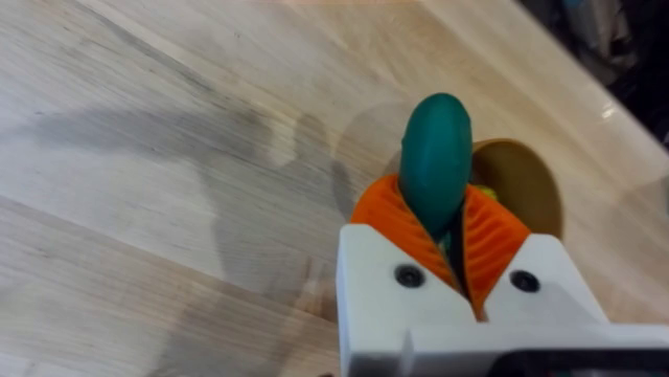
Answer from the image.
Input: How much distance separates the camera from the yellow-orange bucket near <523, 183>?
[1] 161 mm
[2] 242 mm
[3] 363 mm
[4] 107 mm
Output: 3
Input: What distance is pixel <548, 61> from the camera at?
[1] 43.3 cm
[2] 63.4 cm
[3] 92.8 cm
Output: 1
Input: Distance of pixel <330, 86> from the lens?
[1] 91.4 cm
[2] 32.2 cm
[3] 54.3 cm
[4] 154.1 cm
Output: 2
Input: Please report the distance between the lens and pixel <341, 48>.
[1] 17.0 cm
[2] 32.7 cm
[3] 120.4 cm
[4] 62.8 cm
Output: 2
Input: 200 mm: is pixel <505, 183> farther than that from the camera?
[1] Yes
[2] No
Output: 1
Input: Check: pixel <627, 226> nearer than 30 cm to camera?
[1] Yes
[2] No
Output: 2
